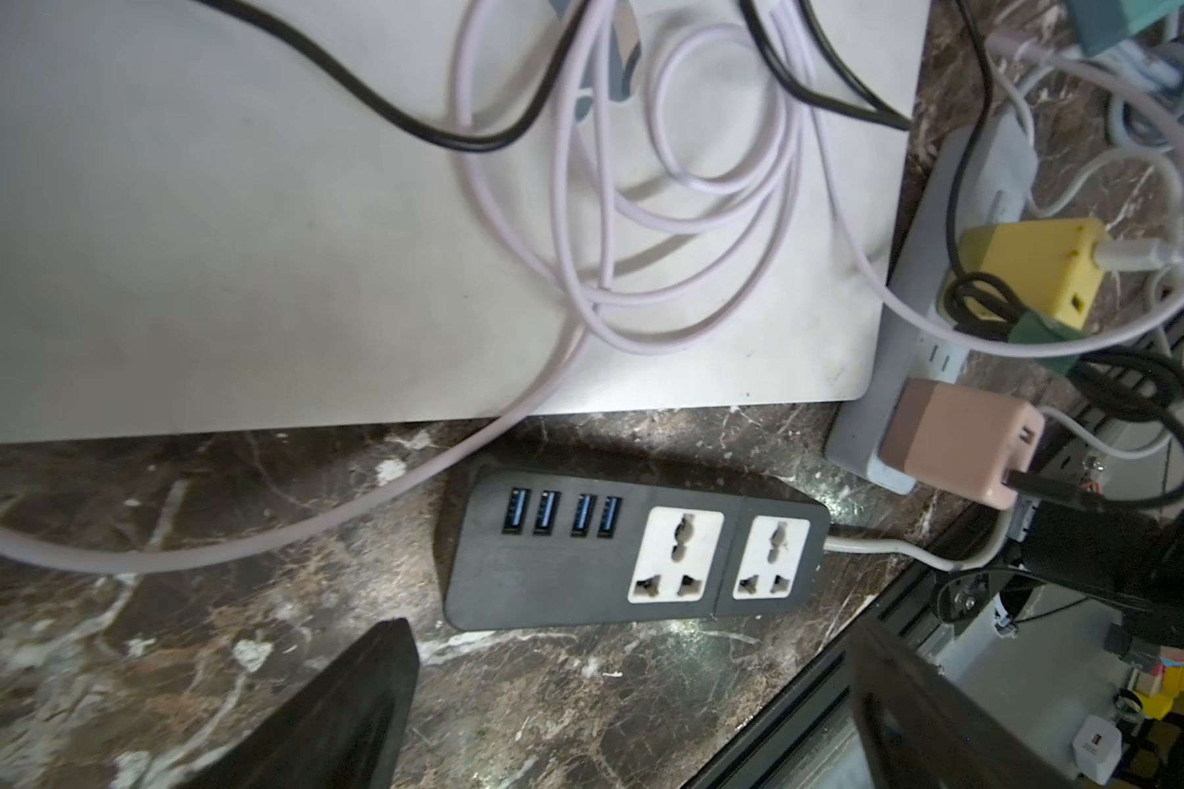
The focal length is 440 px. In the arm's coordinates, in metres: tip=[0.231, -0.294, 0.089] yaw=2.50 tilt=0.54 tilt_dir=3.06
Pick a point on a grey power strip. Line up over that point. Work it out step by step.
Grey power strip: pixel (914, 354)
Where the gripper would land: (554, 537)
Offset right in the image ≈ 0.183 m
Offset up in the image ≈ 0.044 m
Image right, in the arm's axes = (cos(yaw), sin(yaw)) = (cos(2.50), sin(2.50)) = (-0.801, 0.598)
Image up, in the arm's axes = (-sin(yaw), cos(yaw)) = (-0.598, -0.801)
Move = offset right × image right + offset up × image up = 0.183 × (-0.801, 0.598) + 0.044 × (-0.598, -0.801) = (-0.173, 0.074) m
New position = tip + move = (0.231, -0.294) + (-0.173, 0.074) = (0.058, -0.220) m
Distance to move = √((-0.173)² + 0.074²) = 0.188 m
Lined up before moving (within 0.02 m)? 0.188 ≥ 0.02, so no
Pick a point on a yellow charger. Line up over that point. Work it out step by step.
Yellow charger: pixel (1036, 253)
Where the gripper would land: (554, 537)
Offset right in the image ≈ 0.200 m
Offset up in the image ≈ 0.086 m
Image right, in the arm's axes = (cos(yaw), sin(yaw)) = (cos(2.50), sin(2.50)) = (-0.801, 0.598)
Image up, in the arm's axes = (-sin(yaw), cos(yaw)) = (-0.598, -0.801)
Move = offset right × image right + offset up × image up = 0.200 × (-0.801, 0.598) + 0.086 × (-0.598, -0.801) = (-0.212, 0.051) m
New position = tip + move = (0.231, -0.294) + (-0.212, 0.051) = (0.019, -0.243) m
Distance to move = √((-0.212)² + 0.051²) = 0.218 m
Lined up before moving (within 0.02 m)? 0.218 ≥ 0.02, so no
